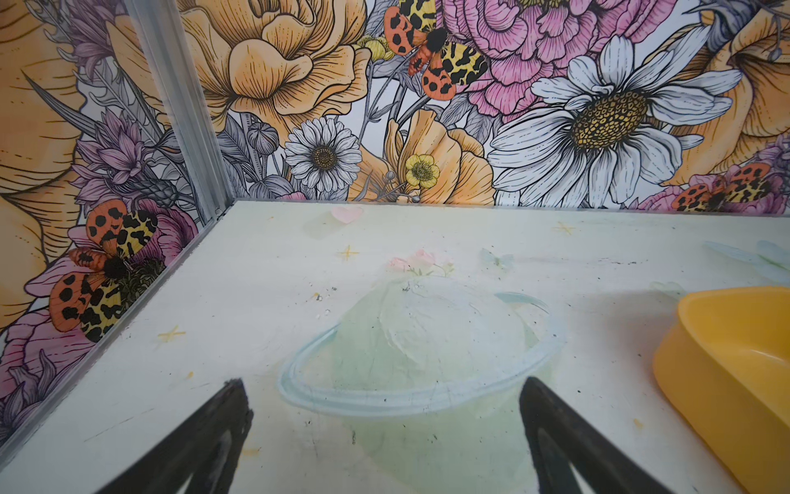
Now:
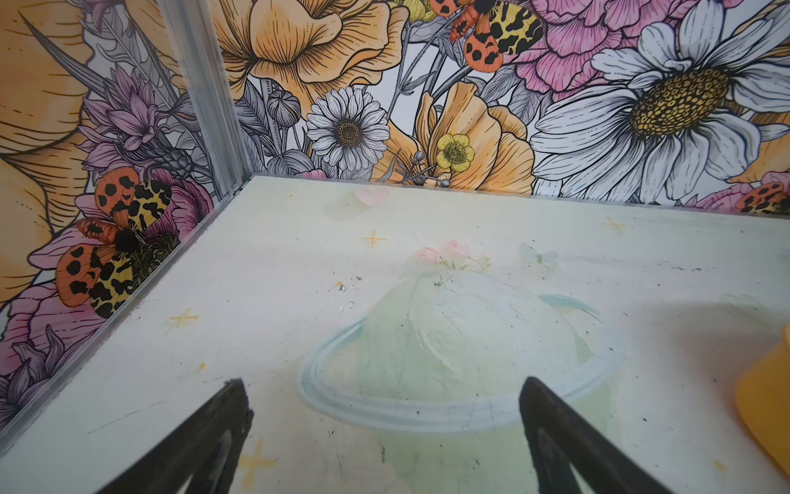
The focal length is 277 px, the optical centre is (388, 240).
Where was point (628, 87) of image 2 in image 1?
[565, 108]
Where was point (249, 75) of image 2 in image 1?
[230, 110]
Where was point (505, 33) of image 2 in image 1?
[455, 68]
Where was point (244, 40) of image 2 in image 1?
[224, 80]
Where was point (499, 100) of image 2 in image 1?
[456, 124]
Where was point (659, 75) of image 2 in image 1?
[589, 98]
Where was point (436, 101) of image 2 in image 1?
[401, 127]
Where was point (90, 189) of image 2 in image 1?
[82, 221]
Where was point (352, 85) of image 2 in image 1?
[325, 116]
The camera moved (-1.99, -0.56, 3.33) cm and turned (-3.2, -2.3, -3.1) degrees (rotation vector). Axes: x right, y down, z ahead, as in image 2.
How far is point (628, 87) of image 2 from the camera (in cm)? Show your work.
In image 1: (565, 108)
Lens distortion: small, but non-square pixels can throw off triangulation
Depth by eye ≈ 35.4 cm
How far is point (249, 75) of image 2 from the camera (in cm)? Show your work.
In image 1: (230, 110)
Lens distortion: small, but non-square pixels can throw off triangulation
Depth by eye ≈ 38.8 cm
